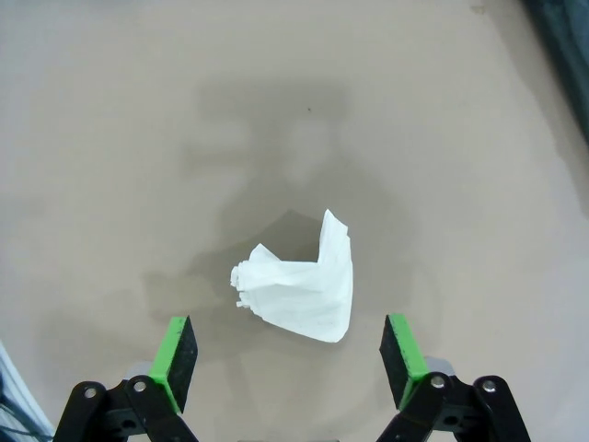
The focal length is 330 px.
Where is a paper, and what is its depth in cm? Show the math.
Location: (304, 298)
Edge pixels: (231, 276), (352, 276)
Apparent size = 352 - 231 = 121 px
True size: about 5.9 cm
Distance from the camera = focal length * true size / apparent size = 330 * 5.9 / 121 = 16.1 cm
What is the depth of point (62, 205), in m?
0.166
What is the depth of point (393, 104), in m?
0.171
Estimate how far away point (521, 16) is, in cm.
16.4
